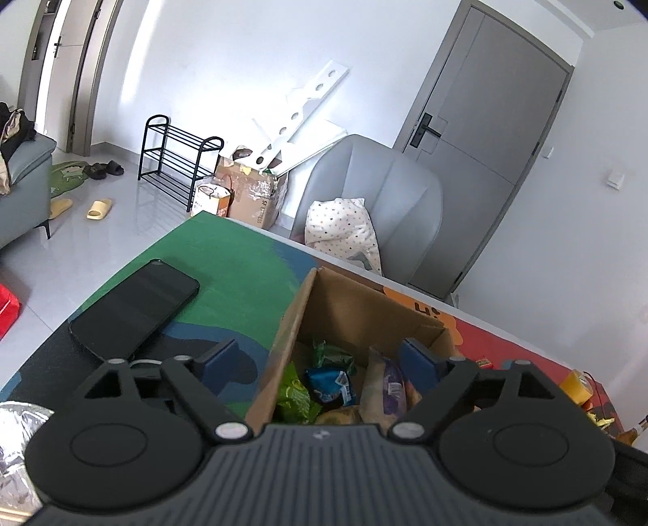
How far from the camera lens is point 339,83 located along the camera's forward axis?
5.213 feet

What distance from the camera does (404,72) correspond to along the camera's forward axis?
148.4 centimetres

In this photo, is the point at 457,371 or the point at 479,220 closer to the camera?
the point at 457,371

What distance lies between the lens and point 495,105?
4.732ft

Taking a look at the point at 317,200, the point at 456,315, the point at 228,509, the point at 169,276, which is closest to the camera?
the point at 228,509

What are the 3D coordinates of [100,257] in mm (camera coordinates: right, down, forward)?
(-1118, -72, 1244)

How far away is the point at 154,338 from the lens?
269mm

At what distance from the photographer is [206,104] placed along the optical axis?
1780 millimetres

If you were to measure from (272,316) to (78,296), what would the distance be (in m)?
1.209

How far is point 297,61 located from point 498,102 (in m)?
1.292

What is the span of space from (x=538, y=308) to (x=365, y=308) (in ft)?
4.221

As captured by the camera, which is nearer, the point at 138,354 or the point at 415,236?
the point at 138,354

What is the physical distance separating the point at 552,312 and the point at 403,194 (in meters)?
0.851

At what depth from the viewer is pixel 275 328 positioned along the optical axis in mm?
348

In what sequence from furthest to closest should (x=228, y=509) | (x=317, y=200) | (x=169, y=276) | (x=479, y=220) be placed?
(x=479, y=220) > (x=317, y=200) > (x=169, y=276) > (x=228, y=509)

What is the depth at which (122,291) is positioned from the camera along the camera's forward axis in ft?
0.924

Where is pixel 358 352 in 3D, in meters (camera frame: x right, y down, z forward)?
(0.043, 0.090, 0.328)

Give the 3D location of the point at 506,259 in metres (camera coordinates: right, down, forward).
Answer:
(1.113, -0.072, 1.562)

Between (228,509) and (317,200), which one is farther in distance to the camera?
(317,200)

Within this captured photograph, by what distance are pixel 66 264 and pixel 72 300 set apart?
0.265 m

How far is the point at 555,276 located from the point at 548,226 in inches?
12.60

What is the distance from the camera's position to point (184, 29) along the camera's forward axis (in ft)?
4.924

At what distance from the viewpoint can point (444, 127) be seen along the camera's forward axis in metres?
1.595
